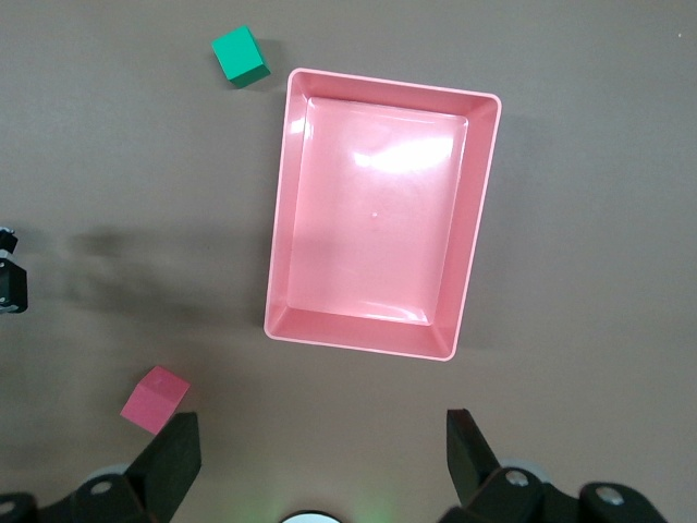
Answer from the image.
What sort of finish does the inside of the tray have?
Smooth and glossy, with bright reflections
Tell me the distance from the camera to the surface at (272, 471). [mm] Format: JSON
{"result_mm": 682}
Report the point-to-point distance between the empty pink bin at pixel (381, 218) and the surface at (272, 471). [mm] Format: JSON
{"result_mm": 444}
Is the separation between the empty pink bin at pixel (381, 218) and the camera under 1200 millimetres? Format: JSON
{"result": true}
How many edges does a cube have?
A cube has twelve edges.
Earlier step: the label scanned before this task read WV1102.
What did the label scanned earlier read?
WV1102
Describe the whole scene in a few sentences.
An empty pink rectangular tray lies on a plain grey surface, with a green block near its upper left corner and a pink block to its lower left. Black gripper parts reach in from the bottom edge, and another small black device shows at the left edge. Soft shadows fall across the surface.
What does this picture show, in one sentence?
It shows a view from above of an empty pink tray and two small coloured blocks on a grey surface, with black gripper parts at the bottom.
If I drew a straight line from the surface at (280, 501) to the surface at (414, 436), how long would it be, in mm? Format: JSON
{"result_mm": 250}
